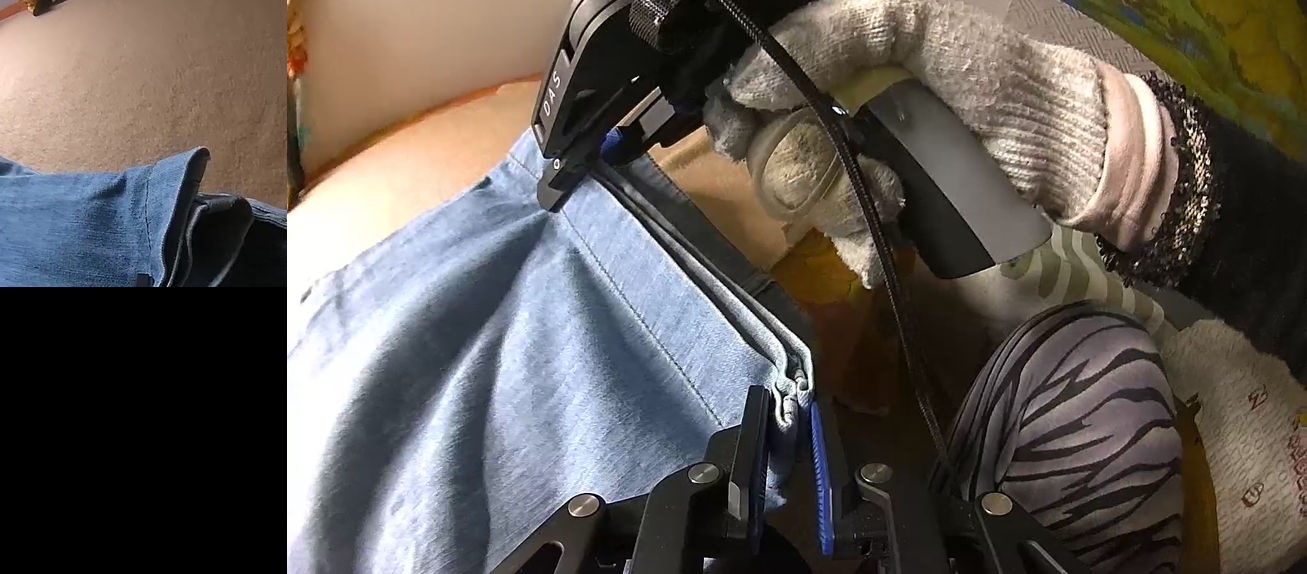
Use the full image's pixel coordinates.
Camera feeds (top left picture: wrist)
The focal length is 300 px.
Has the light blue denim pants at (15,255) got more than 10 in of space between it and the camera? no
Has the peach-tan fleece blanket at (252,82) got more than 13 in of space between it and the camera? no
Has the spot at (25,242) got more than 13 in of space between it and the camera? no
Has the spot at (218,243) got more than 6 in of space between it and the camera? no
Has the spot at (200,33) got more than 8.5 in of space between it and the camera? yes
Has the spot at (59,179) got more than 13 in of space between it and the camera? no
